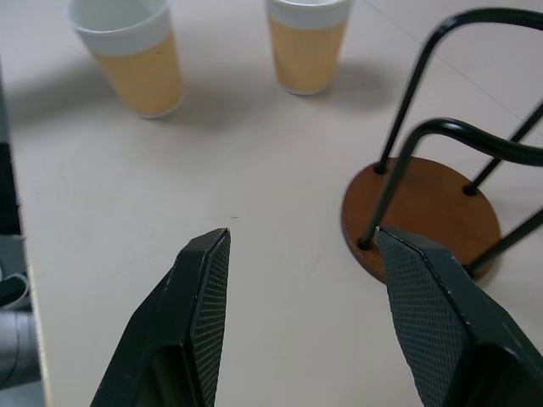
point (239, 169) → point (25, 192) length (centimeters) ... 17.0
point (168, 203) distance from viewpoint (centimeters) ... 25.1
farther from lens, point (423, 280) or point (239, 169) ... point (239, 169)
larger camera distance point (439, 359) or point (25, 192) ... point (25, 192)
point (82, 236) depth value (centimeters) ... 24.0
